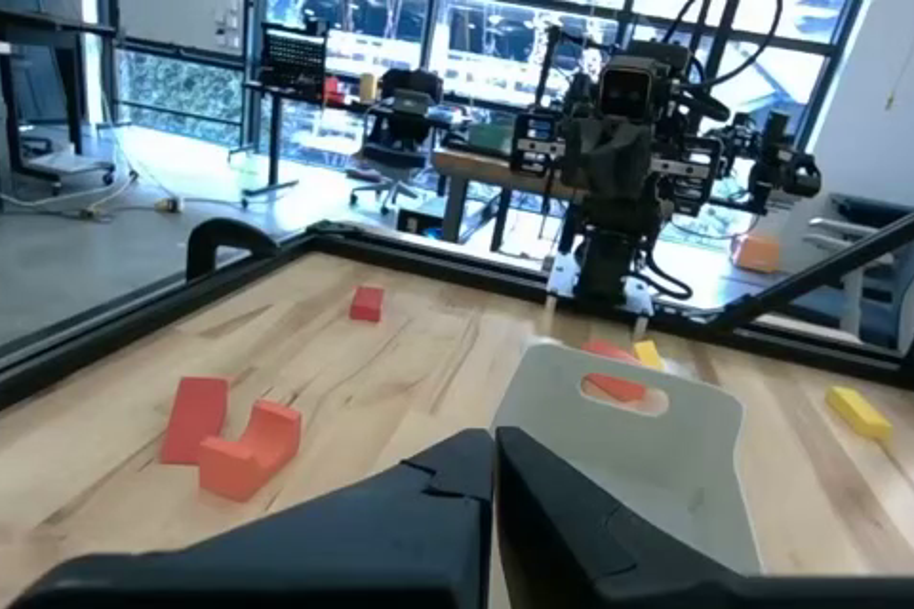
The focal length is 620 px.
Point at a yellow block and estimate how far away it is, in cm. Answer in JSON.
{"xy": [844, 400], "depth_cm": 59.1}
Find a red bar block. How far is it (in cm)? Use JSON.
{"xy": [240, 465], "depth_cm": 33.6}
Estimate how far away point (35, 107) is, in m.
3.922
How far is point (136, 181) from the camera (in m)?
4.040
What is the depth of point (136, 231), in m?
3.374
